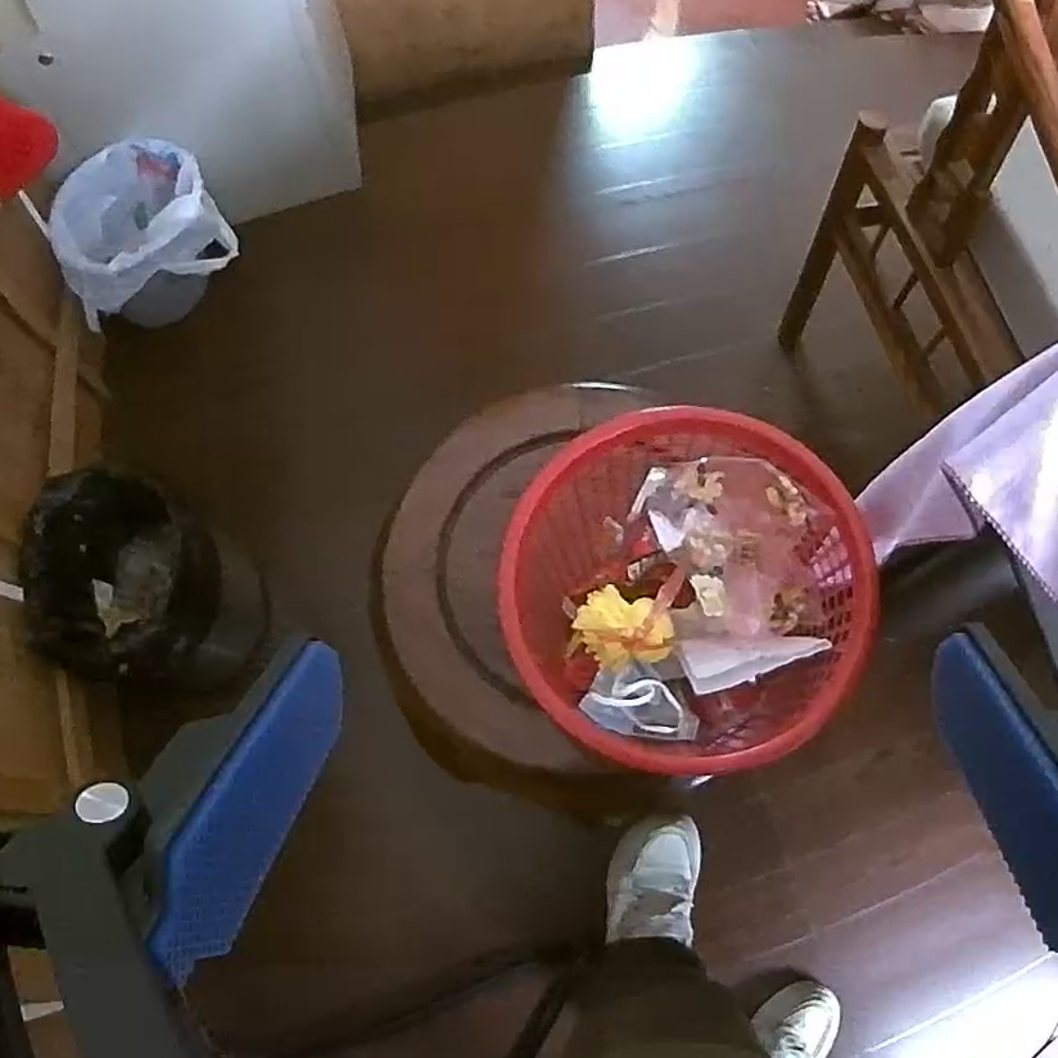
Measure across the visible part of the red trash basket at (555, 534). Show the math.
True size ≈ 21.0 cm
Edge pixels: (497, 590), (877, 590)
Apparent size = 877 − 497 = 380 px
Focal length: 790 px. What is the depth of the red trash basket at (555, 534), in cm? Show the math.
Depth = focal length × true size / apparent size = 790 × 21.0 / 380 = 43.7 cm
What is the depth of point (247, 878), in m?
0.076
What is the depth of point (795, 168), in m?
1.364
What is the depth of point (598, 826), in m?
0.875
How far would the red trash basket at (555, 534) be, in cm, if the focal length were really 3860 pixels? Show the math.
Depth = focal length × true size / apparent size = 3860 × 21.0 / 380 = 213.3 cm
